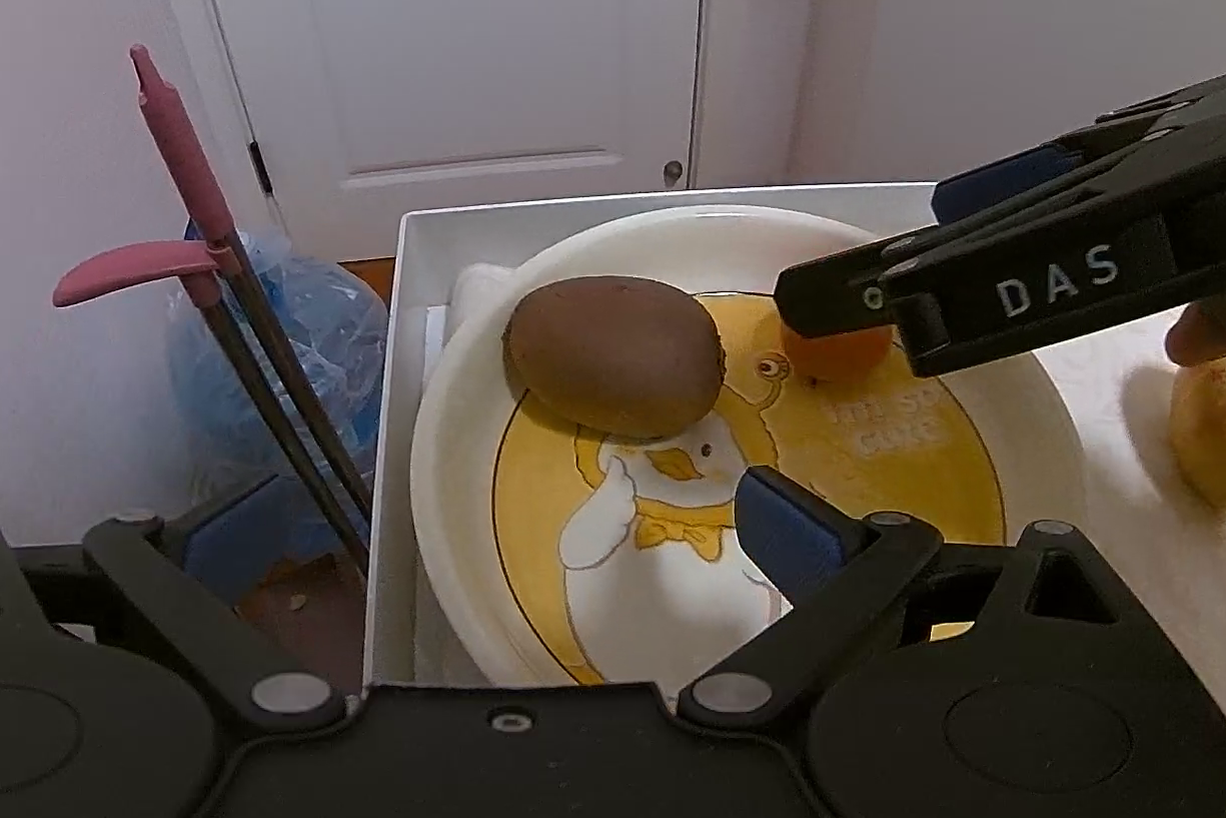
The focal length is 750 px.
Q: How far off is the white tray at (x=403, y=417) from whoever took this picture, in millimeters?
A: 209 mm
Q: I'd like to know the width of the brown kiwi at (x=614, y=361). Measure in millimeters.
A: 67 mm
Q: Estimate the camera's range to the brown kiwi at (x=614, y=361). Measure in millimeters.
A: 211 mm
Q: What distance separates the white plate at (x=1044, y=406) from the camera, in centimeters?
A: 19.2 cm
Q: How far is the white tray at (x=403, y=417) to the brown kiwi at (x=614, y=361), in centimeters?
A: 6.2 cm
